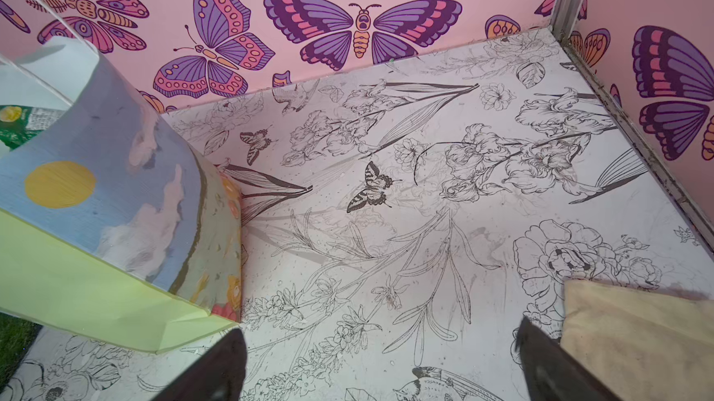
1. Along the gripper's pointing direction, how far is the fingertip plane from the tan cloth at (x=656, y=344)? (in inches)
About 4.1 in.
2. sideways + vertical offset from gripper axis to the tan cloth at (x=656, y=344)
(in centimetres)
25.0 cm to the right, 14.4 cm down.
